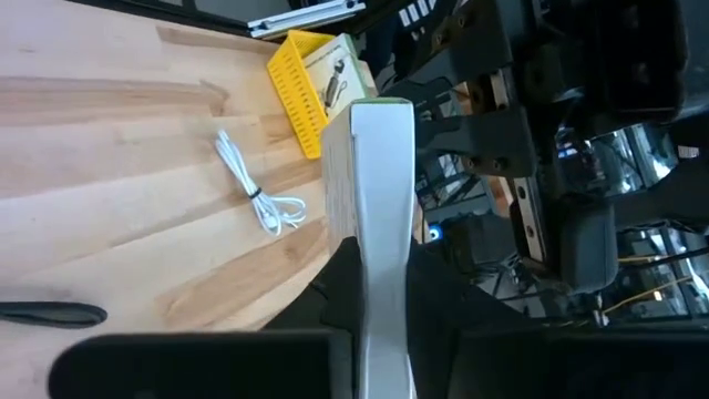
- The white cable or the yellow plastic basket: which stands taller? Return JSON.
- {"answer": "yellow plastic basket"}
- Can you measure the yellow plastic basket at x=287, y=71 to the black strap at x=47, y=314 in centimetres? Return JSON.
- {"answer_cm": 31.7}
